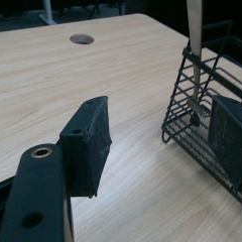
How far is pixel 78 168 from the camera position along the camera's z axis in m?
0.08

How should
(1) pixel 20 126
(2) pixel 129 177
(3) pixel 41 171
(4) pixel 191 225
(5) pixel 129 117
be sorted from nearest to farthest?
(3) pixel 41 171 < (4) pixel 191 225 < (2) pixel 129 177 < (1) pixel 20 126 < (5) pixel 129 117

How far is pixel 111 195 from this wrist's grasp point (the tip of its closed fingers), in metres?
0.15

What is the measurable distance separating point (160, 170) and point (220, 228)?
86 millimetres

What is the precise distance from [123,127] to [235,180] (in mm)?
221

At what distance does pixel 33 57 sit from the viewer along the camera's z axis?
0.40m

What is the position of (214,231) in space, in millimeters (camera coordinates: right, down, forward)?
(93, 111, 208)

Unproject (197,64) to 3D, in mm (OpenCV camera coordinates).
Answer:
(67, -49, 185)

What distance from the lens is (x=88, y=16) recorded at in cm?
228.9

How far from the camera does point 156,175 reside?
0.814ft

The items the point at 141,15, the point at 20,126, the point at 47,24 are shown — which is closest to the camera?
the point at 20,126

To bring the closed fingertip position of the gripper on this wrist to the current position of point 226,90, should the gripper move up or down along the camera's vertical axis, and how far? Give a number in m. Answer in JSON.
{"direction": "up", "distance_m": 0.055}

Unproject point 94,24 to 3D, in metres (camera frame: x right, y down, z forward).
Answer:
(-0.063, -0.231, 0.536)

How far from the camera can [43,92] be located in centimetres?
33.6

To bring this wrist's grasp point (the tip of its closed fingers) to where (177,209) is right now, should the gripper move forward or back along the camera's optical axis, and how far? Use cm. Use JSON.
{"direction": "forward", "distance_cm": 11.6}

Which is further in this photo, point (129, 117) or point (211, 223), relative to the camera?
point (129, 117)

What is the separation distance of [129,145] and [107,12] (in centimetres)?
239.9

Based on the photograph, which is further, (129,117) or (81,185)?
(129,117)

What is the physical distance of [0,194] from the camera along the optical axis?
0.07 m

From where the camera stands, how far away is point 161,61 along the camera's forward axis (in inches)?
17.33

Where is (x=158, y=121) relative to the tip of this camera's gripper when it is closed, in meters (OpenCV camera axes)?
(0.037, 0.005, 0.206)

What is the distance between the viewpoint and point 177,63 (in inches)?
17.42

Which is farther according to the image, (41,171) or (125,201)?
(125,201)

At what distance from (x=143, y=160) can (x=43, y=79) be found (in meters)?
0.21

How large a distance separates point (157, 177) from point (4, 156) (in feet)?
0.56

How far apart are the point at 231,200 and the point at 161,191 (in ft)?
0.26

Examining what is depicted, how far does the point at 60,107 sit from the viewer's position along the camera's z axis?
12.46 inches
